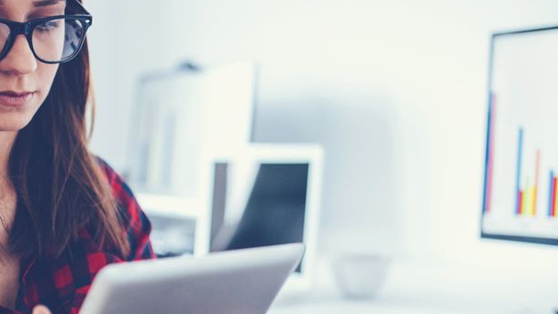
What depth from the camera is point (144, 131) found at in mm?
2108

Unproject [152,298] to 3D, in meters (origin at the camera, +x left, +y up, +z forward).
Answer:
(0.10, -0.11, 0.60)

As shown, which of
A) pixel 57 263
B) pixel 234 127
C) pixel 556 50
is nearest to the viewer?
pixel 57 263

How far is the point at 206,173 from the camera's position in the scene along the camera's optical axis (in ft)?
5.96

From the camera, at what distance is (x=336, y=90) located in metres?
1.83

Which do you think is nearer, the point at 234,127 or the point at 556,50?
the point at 556,50

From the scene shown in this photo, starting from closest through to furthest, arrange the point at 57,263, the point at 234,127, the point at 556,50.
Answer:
the point at 57,263 → the point at 556,50 → the point at 234,127

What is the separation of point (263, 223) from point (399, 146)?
0.38 m

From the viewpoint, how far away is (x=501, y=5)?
1528 mm

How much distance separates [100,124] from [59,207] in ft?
5.01

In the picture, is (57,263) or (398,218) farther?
(398,218)

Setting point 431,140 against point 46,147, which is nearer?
point 46,147

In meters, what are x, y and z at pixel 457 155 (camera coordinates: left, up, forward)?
(-0.37, 0.00, 1.59)

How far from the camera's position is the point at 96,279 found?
1.83 ft

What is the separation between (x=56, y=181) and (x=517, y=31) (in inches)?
30.4

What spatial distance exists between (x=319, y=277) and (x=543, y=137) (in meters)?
0.56

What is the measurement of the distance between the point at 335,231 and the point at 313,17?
522 millimetres

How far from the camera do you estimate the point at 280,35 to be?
1.96m

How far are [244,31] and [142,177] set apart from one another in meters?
0.48

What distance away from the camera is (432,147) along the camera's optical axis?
1643 millimetres

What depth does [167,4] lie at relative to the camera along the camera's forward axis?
233cm

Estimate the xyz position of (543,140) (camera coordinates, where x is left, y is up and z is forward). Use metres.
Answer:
(-0.43, 0.03, 1.23)

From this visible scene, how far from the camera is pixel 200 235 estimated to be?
5.45ft
